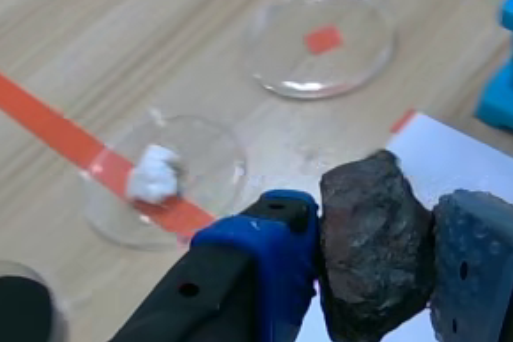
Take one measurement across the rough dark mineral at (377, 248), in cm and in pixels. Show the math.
True span ~ 2.3 cm
Opposite edges: (321, 248), (434, 248)
Span in the image = 434 - 321 = 113 px
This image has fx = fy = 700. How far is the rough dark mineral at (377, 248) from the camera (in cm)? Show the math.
Distance from the camera = focal length * true span / span in the image = 700 * 2.3 / 113 = 14.2 cm
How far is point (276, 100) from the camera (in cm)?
40.7
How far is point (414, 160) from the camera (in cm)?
36.3
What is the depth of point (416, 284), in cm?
13.5
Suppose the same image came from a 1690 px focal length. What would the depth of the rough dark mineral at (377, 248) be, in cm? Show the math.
Distance from the camera = focal length * true span / span in the image = 1690 * 2.3 / 113 = 34.4 cm
